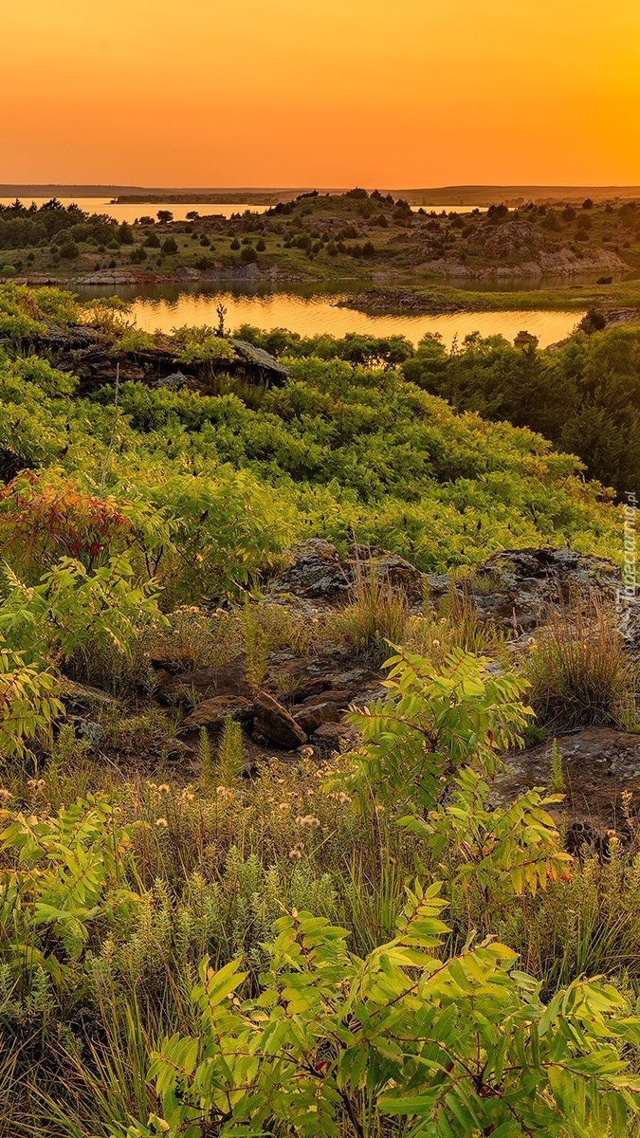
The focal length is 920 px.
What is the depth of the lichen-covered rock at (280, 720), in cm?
462.5
